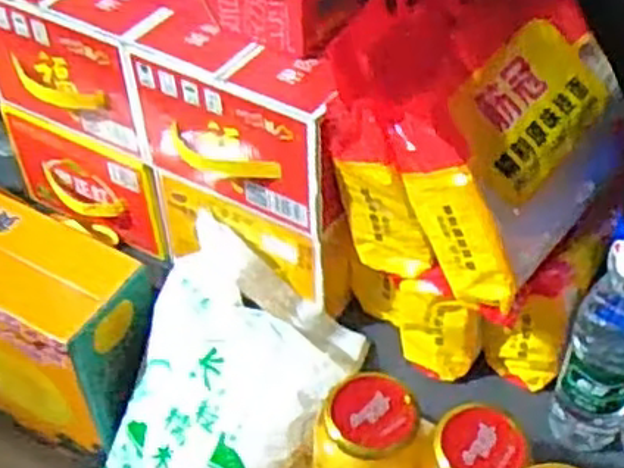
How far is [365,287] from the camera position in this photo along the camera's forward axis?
0.900m

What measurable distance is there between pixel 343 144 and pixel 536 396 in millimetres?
311

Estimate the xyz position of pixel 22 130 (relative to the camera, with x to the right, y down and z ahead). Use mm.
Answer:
(-309, -109, 994)

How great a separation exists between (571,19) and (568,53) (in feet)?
0.134

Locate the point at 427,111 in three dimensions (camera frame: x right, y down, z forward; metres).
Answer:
(0.088, -0.092, 0.681)

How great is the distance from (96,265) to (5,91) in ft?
0.654

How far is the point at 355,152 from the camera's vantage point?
0.722 meters

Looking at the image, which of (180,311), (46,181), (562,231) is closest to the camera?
(562,231)

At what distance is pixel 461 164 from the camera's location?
67.7cm

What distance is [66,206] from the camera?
0.996 metres

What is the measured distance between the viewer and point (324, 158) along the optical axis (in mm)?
752

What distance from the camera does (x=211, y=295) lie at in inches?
34.40

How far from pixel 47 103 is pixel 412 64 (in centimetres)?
40.8

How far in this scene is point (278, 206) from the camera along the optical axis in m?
0.800

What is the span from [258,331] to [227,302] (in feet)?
0.161

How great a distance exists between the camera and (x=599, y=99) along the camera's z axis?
0.793m

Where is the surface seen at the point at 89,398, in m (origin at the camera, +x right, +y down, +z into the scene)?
(-0.228, 0.169, 0.918)

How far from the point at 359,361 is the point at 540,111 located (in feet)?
0.931

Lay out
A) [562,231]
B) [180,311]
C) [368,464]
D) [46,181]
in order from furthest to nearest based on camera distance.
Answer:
[46,181] > [180,311] > [562,231] > [368,464]

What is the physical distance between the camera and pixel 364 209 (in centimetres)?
77.0

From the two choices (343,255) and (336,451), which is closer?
(336,451)

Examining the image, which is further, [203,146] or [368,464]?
[203,146]

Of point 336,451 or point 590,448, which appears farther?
point 590,448
